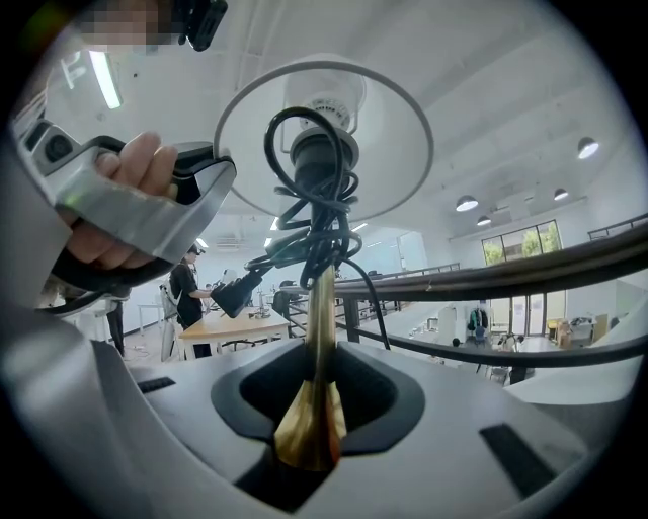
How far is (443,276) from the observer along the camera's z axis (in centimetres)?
33.1

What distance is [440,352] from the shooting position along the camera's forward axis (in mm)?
336

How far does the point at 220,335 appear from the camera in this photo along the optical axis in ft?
2.71

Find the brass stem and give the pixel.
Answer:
(322, 304)

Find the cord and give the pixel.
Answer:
[308, 218]

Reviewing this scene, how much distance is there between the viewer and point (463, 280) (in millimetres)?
284

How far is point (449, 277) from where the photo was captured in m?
0.32

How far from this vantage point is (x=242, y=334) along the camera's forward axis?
0.90 metres
